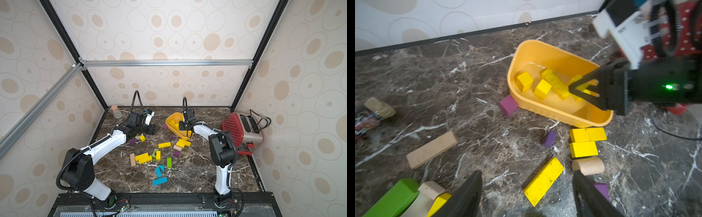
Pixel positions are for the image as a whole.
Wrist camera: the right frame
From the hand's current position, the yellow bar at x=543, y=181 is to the right.
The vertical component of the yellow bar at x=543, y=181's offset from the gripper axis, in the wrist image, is 13.9 cm down.
